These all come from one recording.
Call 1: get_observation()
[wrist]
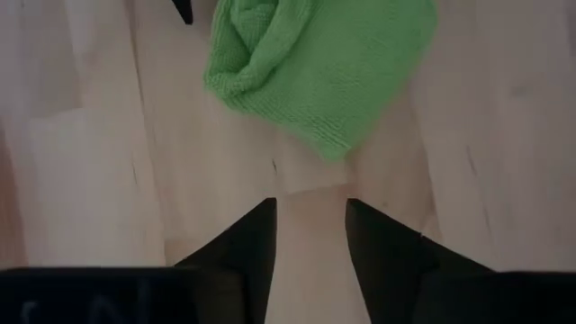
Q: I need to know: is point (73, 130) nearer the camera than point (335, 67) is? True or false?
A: false
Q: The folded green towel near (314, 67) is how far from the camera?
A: 6.8 inches
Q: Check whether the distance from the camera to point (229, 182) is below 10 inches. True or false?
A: true
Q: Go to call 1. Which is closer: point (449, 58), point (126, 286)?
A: point (126, 286)
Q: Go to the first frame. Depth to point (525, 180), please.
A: 6.9 inches
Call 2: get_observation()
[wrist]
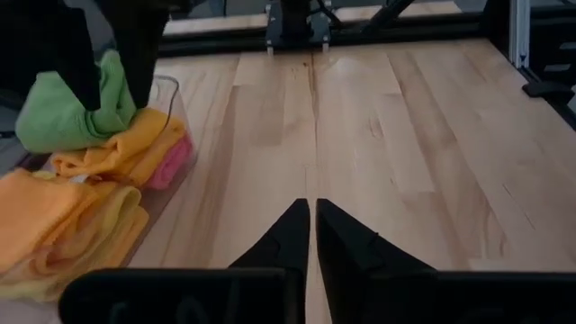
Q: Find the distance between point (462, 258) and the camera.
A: 10.7 inches
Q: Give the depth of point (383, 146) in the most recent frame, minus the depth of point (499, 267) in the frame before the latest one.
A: 7.9 inches
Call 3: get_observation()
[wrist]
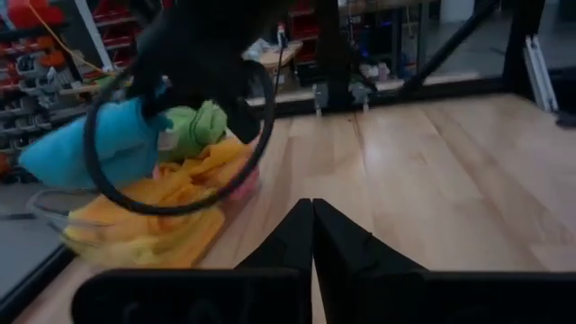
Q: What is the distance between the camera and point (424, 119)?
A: 22.2 inches
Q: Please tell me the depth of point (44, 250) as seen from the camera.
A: 15.0 inches
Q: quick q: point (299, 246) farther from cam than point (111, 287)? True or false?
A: true
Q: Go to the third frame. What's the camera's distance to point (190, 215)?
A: 12.2 inches
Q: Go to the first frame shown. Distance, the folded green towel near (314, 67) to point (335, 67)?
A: 0.5 inches
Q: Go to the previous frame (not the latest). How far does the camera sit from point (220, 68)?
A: 21.4 inches
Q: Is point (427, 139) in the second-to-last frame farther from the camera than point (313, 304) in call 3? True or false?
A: true
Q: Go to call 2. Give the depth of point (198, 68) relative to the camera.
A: 21.7 inches
